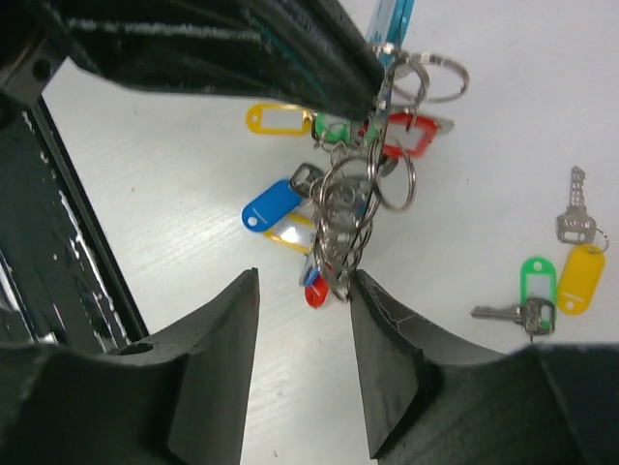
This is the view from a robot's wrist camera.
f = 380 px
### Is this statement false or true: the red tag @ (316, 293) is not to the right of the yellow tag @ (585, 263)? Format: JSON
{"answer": "true"}

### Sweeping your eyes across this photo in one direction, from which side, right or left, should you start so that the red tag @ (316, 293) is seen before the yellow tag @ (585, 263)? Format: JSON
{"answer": "left"}

